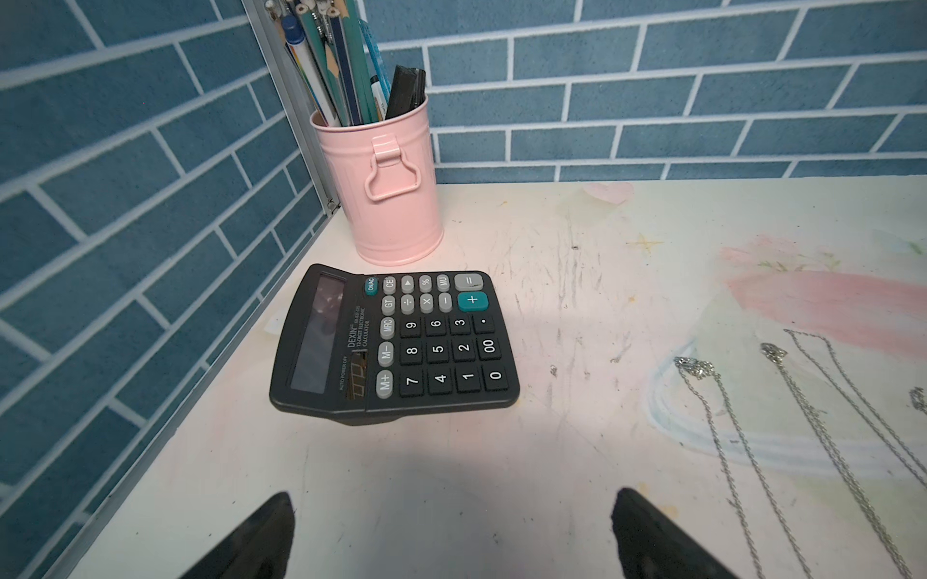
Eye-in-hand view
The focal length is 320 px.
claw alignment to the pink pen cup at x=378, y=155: Left by 5.6 cm, up by 7.5 cm
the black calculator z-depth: 21.8 cm
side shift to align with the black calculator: Left by 4.0 cm
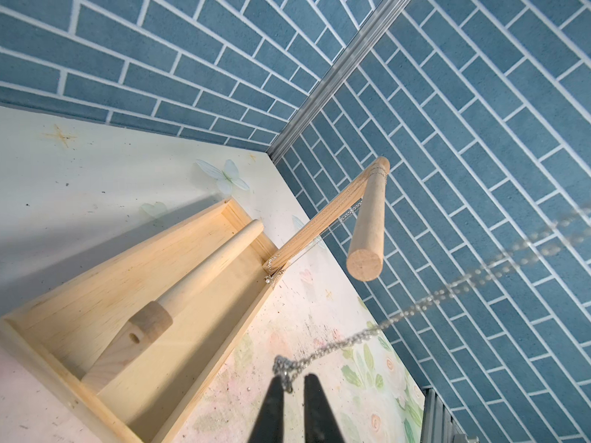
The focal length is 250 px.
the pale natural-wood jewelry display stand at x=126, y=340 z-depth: 13.3 cm
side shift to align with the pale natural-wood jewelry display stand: Left by 9.0 cm
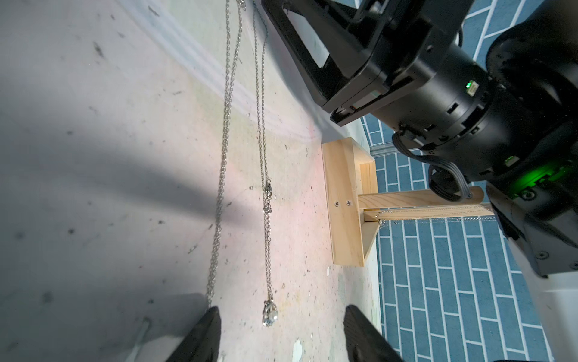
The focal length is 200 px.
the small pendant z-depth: 13.8 cm
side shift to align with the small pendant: Left by 0.9 cm
